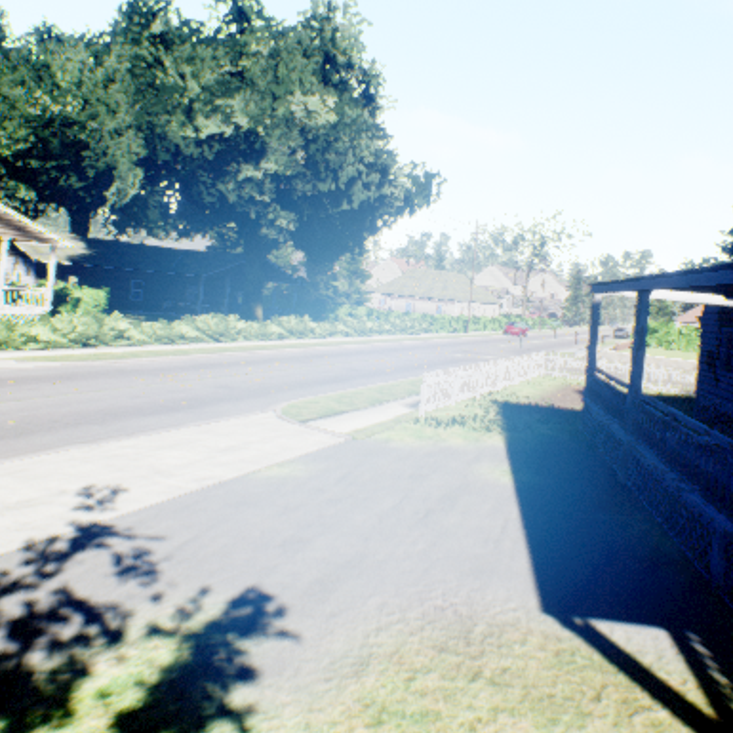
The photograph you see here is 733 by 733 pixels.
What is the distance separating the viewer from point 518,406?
21.2m

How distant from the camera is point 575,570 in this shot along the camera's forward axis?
8.60 metres

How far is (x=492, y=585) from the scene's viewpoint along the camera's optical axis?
8.03 m

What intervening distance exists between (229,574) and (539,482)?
6933 mm

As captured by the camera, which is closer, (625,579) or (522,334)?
(625,579)

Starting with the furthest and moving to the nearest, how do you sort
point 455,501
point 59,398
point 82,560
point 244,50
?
point 244,50 > point 59,398 > point 455,501 > point 82,560

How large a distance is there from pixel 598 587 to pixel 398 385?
1557cm

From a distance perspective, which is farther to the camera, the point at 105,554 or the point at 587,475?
the point at 587,475

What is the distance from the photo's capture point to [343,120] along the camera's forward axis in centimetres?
3552

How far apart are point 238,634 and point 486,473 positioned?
7.36 meters

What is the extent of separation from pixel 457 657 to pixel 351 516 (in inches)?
151

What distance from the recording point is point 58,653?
20.6 feet

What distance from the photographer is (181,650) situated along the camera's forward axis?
642 cm

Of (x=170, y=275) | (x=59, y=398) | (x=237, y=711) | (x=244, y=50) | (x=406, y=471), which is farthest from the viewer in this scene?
(x=170, y=275)

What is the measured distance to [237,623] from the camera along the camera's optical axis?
691 centimetres

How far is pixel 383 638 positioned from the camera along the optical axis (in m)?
6.75

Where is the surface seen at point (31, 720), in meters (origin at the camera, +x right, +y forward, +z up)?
(-2.56, 5.43, -2.70)

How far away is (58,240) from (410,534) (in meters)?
30.5

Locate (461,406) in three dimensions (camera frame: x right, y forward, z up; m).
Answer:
(3.28, 20.62, -1.27)

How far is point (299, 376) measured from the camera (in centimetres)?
2452

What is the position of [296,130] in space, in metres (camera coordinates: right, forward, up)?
(-4.25, 36.45, 14.55)

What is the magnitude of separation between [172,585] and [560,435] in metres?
12.4

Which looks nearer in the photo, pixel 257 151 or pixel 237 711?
pixel 237 711
